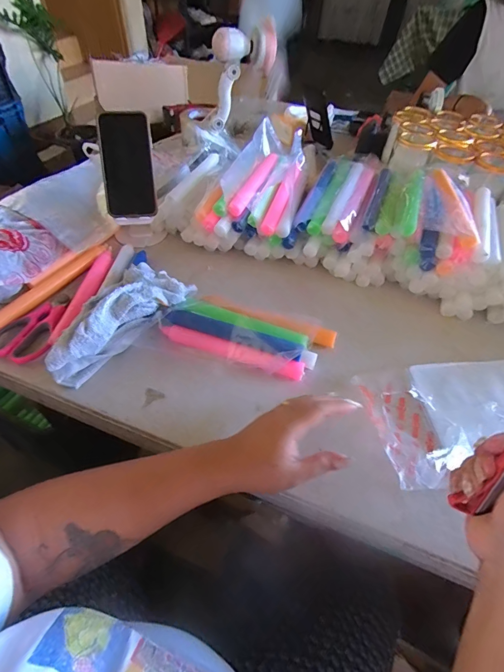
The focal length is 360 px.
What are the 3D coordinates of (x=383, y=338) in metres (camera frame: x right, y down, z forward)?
(0.190, 0.004, 0.515)

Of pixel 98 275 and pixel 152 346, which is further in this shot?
pixel 98 275

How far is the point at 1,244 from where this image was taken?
52.2cm

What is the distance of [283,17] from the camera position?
0.79 m

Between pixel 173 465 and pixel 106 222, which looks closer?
pixel 173 465

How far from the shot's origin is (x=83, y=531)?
300 millimetres

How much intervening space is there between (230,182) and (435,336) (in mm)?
397

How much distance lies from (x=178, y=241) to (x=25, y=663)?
0.58 meters

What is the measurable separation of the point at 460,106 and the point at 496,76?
0.26 meters

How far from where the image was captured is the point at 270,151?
0.71 metres

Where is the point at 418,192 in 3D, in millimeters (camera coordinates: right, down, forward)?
(272, -234, 581)

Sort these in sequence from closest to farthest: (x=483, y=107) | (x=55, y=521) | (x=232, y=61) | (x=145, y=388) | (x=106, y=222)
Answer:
(x=55, y=521) → (x=145, y=388) → (x=106, y=222) → (x=232, y=61) → (x=483, y=107)

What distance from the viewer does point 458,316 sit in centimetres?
55.3

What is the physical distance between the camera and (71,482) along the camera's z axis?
0.33 metres

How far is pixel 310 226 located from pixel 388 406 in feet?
1.00

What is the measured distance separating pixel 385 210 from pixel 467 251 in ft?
0.46

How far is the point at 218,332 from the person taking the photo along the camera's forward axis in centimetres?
45.6

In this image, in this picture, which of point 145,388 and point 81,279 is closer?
point 145,388

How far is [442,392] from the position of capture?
45.6 centimetres

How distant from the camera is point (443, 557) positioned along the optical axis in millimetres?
351

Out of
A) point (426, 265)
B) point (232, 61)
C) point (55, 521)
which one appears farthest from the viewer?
point (232, 61)

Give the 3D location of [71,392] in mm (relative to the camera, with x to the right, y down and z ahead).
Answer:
(-224, 70, 442)

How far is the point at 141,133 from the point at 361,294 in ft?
1.43
